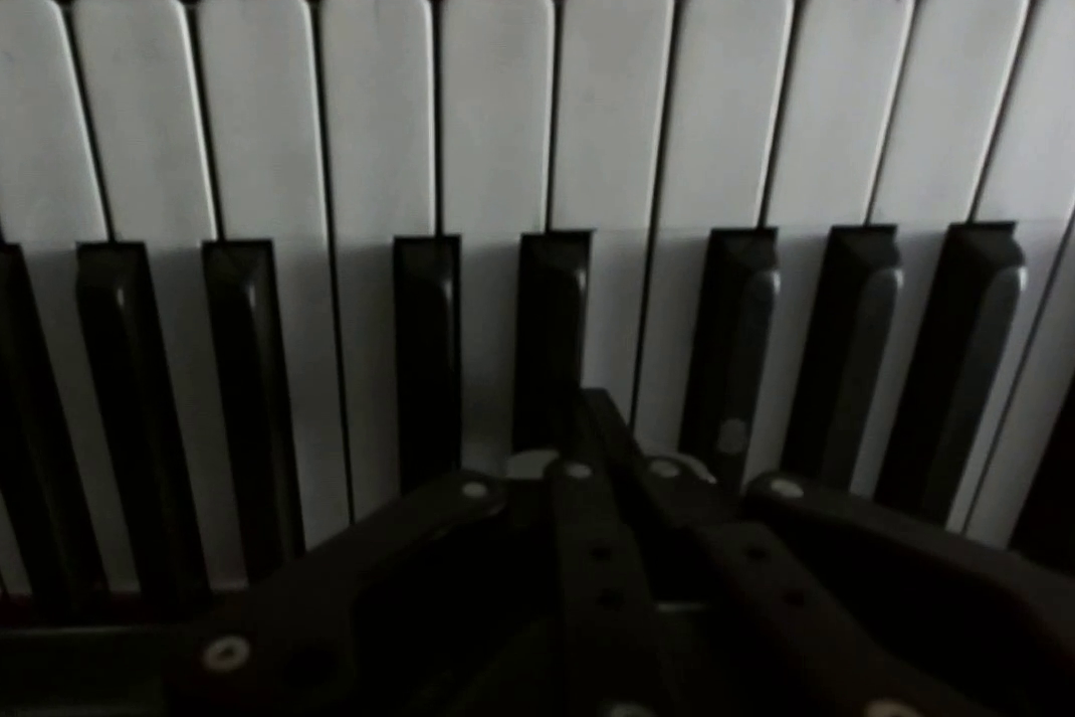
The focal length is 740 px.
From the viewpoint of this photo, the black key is 0.162 m away.
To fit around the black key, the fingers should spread 0.015 m.
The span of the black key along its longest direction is 0.049 m.
